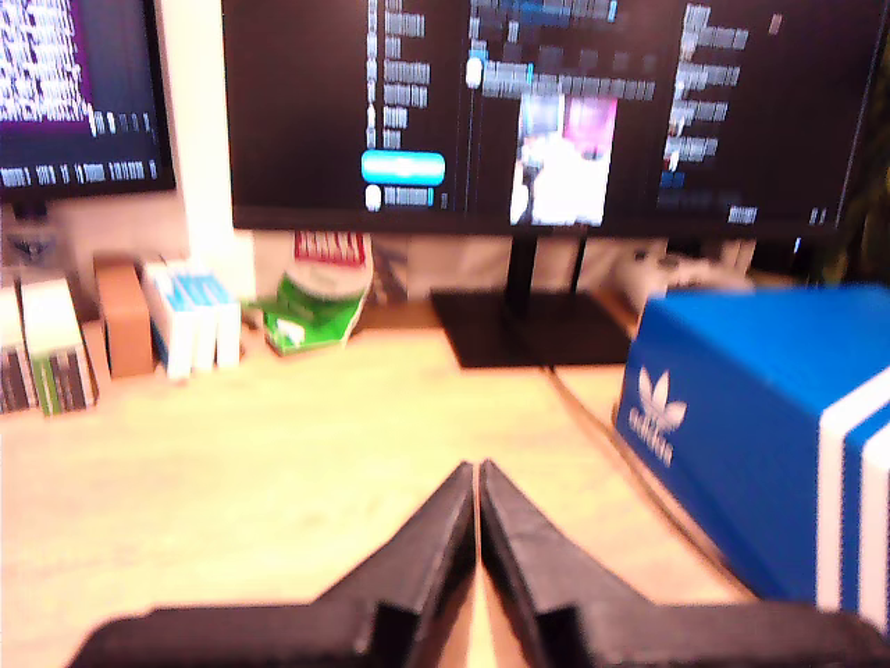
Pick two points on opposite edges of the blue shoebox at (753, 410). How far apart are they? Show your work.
Real size ≈ 19.0 cm
Edges: (753, 294), (753, 589)
Size in the image = 589 - 294 = 295 px
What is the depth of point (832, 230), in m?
0.603
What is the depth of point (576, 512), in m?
0.384
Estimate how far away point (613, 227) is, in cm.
55.6
